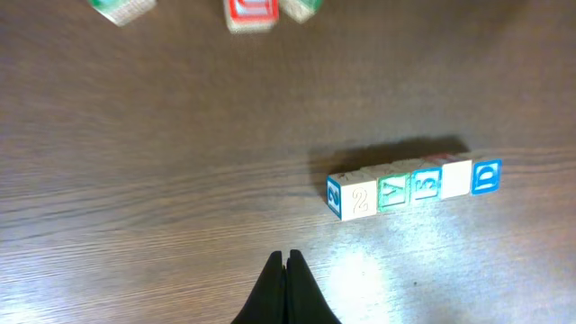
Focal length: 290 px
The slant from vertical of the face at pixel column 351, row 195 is 89 degrees.
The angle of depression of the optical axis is 71 degrees.
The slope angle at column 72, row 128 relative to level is 0 degrees.
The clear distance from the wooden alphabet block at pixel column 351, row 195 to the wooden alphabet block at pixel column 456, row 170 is 60 mm.
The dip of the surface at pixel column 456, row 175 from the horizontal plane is 0 degrees.
